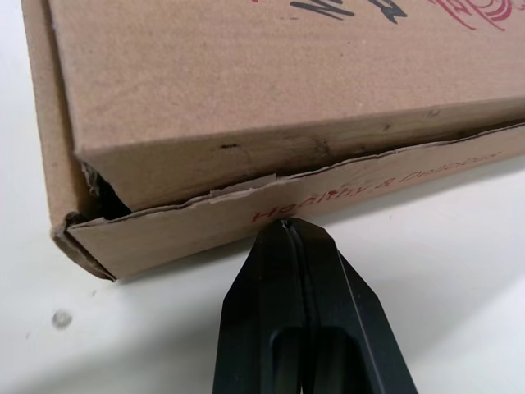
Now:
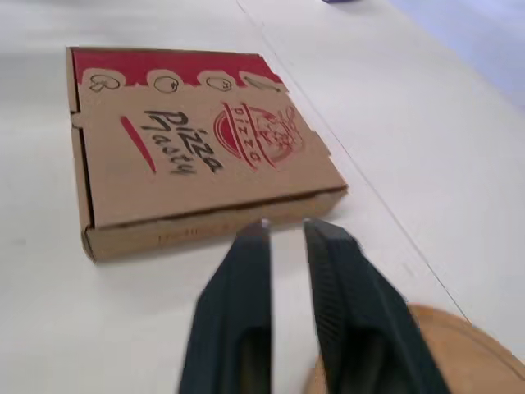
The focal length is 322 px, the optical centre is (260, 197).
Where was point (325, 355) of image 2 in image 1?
on the gripper
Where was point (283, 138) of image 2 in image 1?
out of view
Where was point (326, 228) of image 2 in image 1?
on the gripper
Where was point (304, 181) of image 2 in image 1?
out of view
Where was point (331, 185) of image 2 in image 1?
out of view
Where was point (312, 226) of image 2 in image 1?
on the gripper
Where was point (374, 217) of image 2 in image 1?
out of view
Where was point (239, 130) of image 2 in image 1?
out of view
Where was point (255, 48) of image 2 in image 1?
out of view
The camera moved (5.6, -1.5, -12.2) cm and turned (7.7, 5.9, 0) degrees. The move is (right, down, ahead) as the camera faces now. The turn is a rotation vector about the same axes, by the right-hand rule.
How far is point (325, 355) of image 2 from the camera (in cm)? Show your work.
In image 1: it moves with the camera, so can't triangulate
Depth ≈ 7.2 cm
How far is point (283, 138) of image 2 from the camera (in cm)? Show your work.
In image 1: out of view, so can't triangulate
Depth ≈ 27.4 cm
